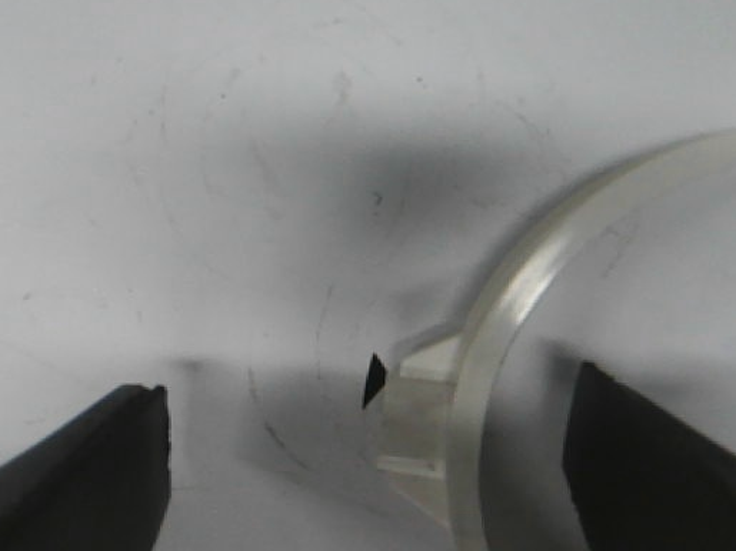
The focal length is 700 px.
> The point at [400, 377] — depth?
5.0 inches
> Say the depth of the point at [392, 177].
5.3 inches
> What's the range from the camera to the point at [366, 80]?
5.3 inches
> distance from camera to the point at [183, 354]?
5.4 inches
